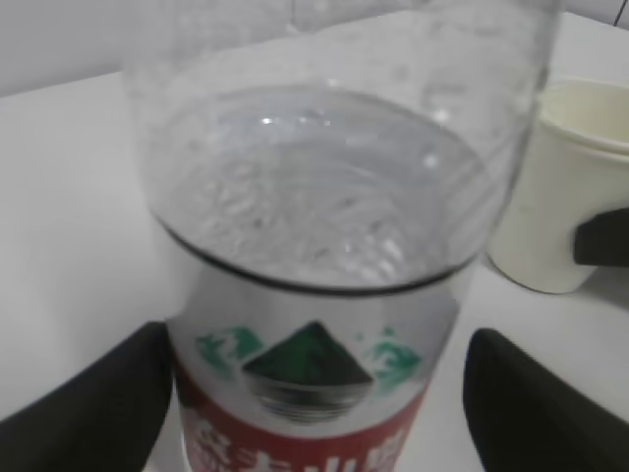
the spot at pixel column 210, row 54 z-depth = 18 inches
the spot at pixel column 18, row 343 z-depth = 8 inches
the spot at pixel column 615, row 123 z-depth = 9 inches
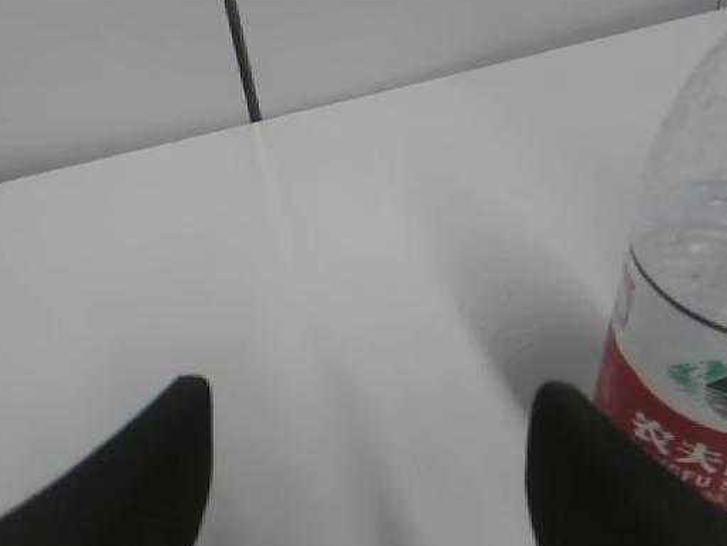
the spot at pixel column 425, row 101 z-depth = 20 inches
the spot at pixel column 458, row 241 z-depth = 15 inches
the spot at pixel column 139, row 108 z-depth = 19 inches
